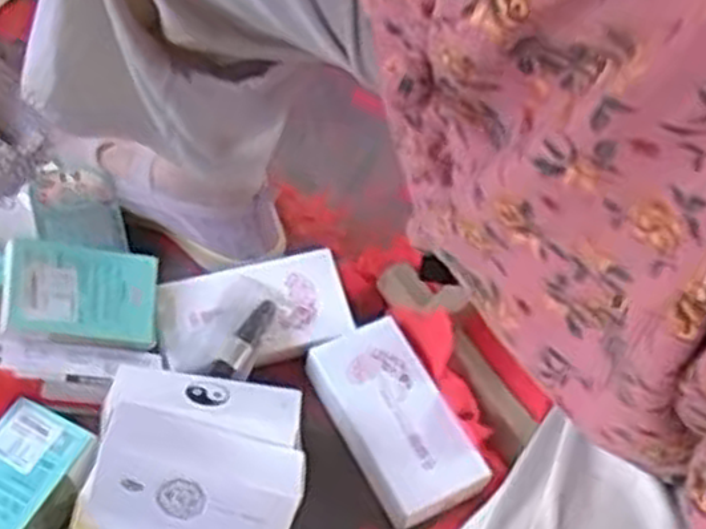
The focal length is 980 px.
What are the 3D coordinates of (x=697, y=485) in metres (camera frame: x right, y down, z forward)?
(0.056, 0.036, 0.163)

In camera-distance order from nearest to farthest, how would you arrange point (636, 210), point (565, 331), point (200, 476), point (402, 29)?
point (636, 210) → point (565, 331) → point (402, 29) → point (200, 476)

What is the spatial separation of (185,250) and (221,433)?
0.211m

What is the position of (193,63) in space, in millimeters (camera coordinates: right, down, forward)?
(-88, -111, 540)

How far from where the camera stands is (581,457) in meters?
0.294

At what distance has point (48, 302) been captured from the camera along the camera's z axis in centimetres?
68.4

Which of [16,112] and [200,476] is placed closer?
[16,112]

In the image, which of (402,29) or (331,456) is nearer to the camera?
(402,29)

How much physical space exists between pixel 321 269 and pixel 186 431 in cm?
20.9

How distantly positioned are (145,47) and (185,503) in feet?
0.909

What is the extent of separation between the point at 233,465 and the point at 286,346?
0.151m

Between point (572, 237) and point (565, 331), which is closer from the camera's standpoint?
point (572, 237)

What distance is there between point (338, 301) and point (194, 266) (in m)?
0.124

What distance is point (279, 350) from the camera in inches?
29.48

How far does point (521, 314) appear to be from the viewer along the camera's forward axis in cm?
28.4

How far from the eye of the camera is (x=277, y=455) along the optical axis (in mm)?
632

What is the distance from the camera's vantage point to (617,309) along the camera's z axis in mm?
242

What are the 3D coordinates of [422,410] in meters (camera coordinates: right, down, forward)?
(0.051, 0.109, 0.733)

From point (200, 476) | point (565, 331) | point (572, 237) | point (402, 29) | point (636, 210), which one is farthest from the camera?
point (200, 476)

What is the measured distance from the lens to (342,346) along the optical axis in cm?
75.8

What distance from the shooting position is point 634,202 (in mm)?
215

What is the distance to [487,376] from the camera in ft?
2.489

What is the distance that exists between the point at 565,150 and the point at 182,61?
1.184ft
